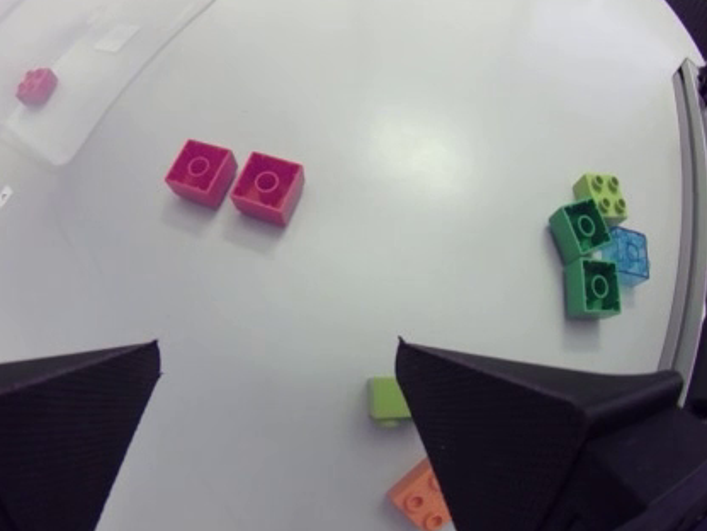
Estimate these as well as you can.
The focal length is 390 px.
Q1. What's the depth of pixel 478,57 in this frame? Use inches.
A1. ~10.7 in

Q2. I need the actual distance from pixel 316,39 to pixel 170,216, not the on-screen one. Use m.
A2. ~0.182 m

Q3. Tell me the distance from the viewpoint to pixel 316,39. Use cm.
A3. ~27.1 cm

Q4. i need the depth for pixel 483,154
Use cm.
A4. ~24.3 cm

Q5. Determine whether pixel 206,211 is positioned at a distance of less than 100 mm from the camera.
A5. no

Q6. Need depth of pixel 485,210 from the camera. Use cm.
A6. ~23.0 cm

